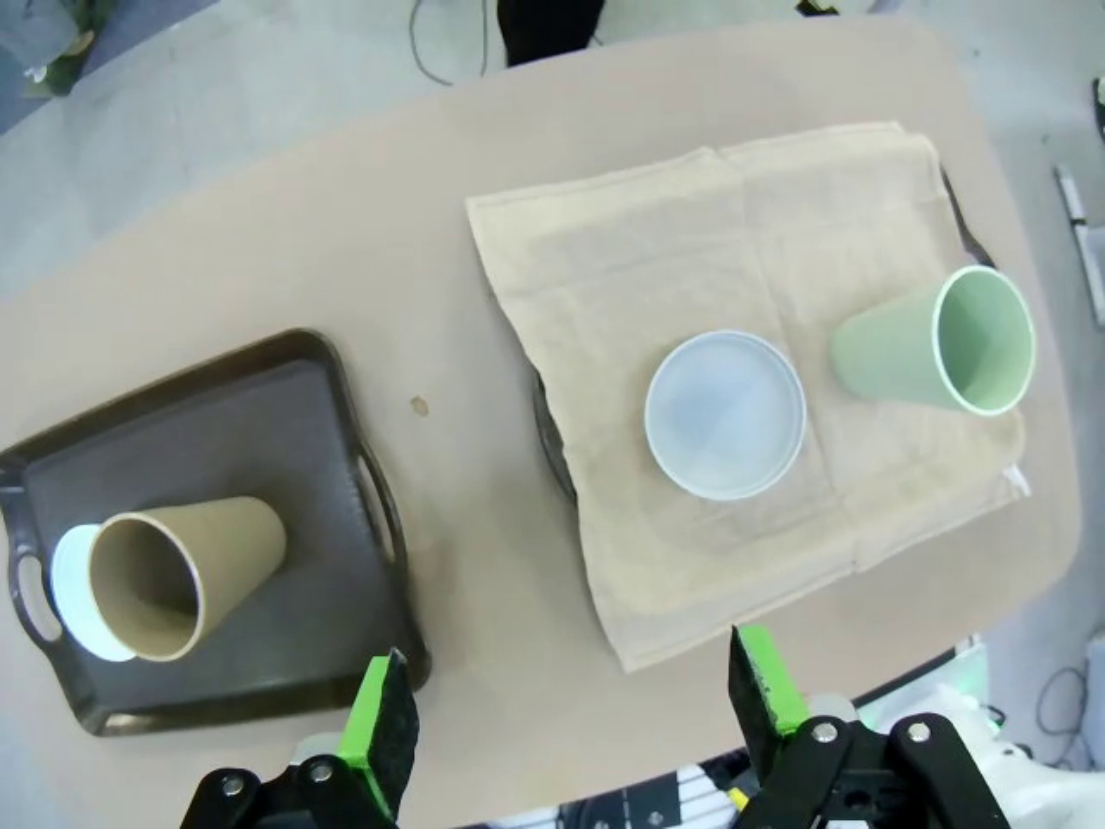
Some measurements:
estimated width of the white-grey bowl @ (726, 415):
11.8 cm
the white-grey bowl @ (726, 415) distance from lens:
44.0 cm
